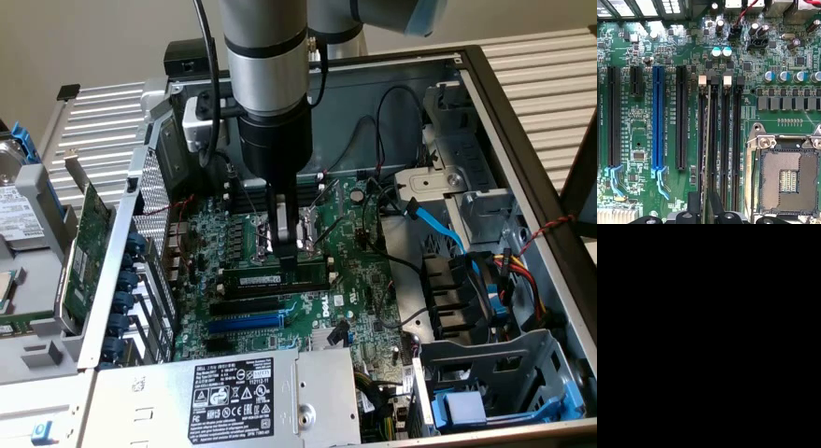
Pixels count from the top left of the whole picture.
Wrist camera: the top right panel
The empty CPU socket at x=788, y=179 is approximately 4.9 centimeters in width.
